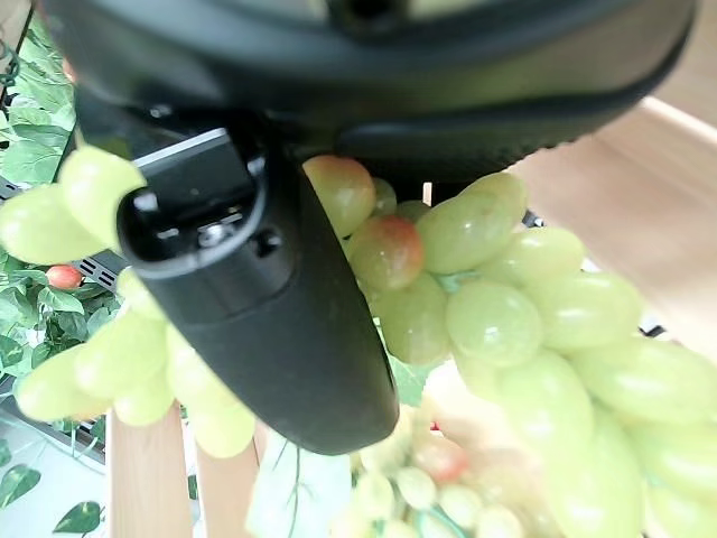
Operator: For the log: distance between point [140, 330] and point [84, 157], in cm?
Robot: Approx. 5.2 cm
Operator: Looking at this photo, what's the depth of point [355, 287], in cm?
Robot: Approx. 7.6 cm
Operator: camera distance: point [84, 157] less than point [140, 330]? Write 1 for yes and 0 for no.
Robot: 1
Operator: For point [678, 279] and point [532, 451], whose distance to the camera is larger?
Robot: Point [678, 279]
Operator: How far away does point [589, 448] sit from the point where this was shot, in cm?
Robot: Approx. 8.9 cm
